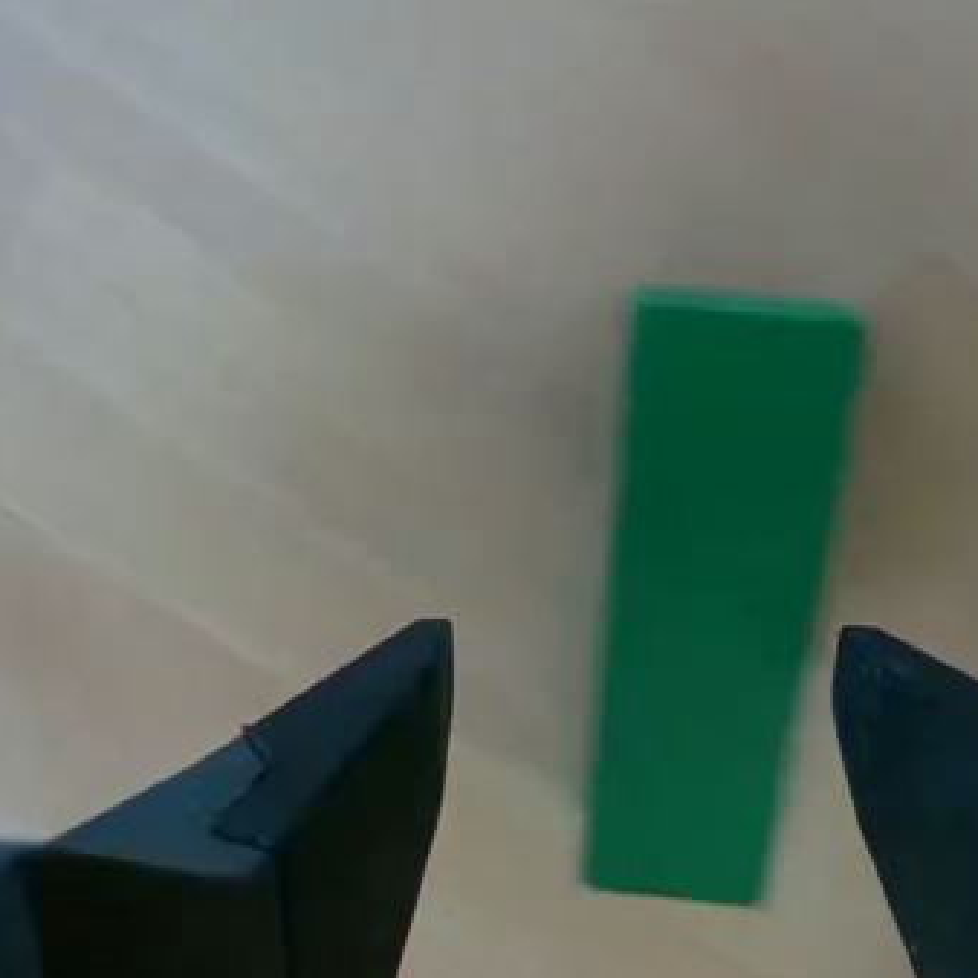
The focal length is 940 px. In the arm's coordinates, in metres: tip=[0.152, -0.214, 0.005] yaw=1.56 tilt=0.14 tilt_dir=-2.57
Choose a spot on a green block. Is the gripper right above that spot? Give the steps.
Green block: at (724, 594)
Going straight down, the gripper lands at: (647, 610)
Gap right in the image ~ 0.010 m
Gap up in the image ~ 0.002 m
Image right, in the arm's axes = (cos(yaw), sin(yaw)) = (cos(1.56), sin(1.56)) = (0.011, 1.000)
Image up, in the arm's axes = (-sin(yaw), cos(yaw)) = (-1.000, 0.011)
Move = gap right * image right + gap up * image up = 0.010 * (0.011, 1.000) + 0.002 * (-1.000, 0.011) = (-0.002, 0.010) m
Target = tip + move = (0.152, -0.214) + (-0.002, 0.010) = (0.150, -0.204) m
Distance to move = sqrt((-0.002)**2 + 0.010**2) = 0.010 m
Lined up (within 0.02 m)? 0.010 < 0.02, so yes
